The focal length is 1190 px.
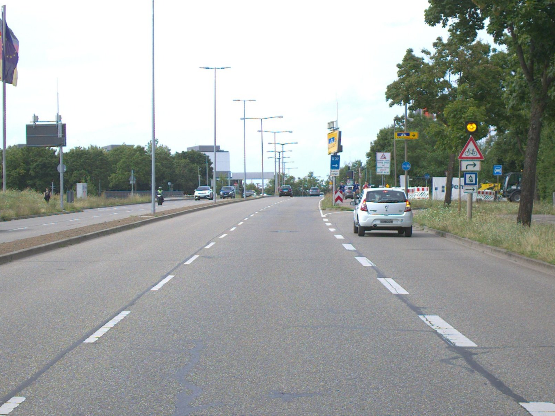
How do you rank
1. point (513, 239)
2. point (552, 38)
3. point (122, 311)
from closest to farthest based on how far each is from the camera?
point (122, 311) → point (513, 239) → point (552, 38)

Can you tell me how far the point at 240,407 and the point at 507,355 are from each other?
368cm

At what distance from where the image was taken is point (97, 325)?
43.5ft

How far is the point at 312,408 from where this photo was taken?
8.43 meters

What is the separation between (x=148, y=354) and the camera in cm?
1093

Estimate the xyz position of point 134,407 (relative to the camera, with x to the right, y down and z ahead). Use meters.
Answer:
(-1.02, 1.41, 8.48)

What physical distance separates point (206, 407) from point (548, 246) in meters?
18.0

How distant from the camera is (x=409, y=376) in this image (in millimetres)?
9885

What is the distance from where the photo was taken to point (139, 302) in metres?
15.8

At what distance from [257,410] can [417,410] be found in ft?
3.69

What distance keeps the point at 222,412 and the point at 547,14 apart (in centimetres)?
2356

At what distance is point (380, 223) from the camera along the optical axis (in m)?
36.2

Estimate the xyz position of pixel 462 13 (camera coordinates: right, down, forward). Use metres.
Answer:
(5.09, -5.32, 32.69)

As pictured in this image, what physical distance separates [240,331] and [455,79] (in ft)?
147

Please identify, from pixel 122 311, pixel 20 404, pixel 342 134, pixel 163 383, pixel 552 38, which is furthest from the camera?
pixel 342 134

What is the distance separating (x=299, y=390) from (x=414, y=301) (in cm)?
773

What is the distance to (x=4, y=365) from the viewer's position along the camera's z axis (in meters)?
10.3

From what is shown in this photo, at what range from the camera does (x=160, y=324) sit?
43.9ft

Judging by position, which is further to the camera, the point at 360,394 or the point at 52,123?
the point at 52,123

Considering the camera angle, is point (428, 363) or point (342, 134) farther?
point (342, 134)

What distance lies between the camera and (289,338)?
12.3 metres

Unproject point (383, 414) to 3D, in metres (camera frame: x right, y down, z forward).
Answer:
(0.73, 1.42, 8.25)

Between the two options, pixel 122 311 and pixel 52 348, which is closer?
pixel 52 348
